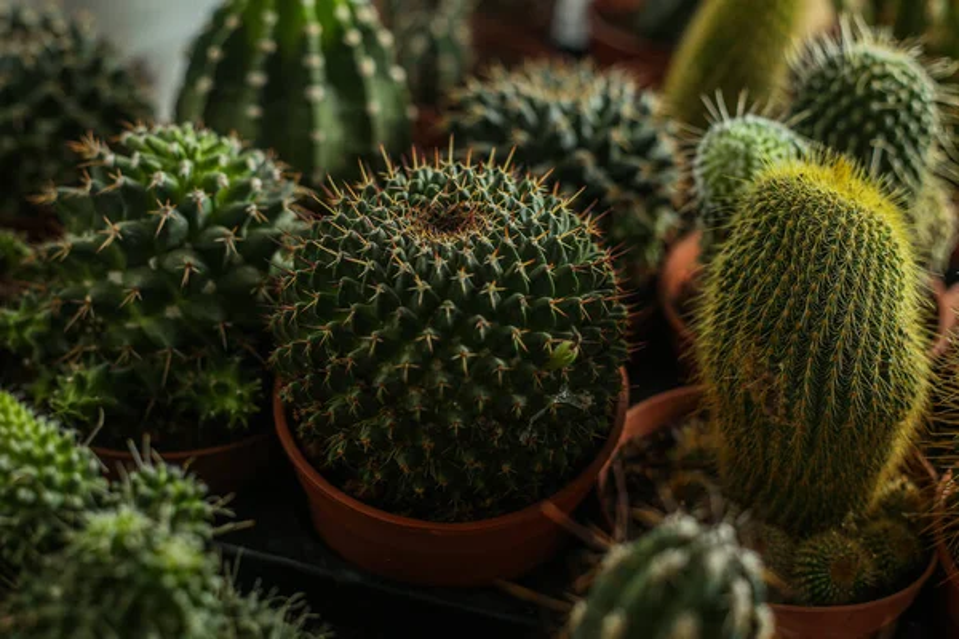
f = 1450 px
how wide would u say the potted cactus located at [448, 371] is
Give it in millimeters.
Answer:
98
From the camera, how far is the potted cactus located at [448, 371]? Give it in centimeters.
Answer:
38.8
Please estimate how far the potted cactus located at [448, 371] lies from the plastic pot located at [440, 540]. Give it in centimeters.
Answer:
5.5
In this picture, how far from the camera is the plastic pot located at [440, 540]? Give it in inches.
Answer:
16.3
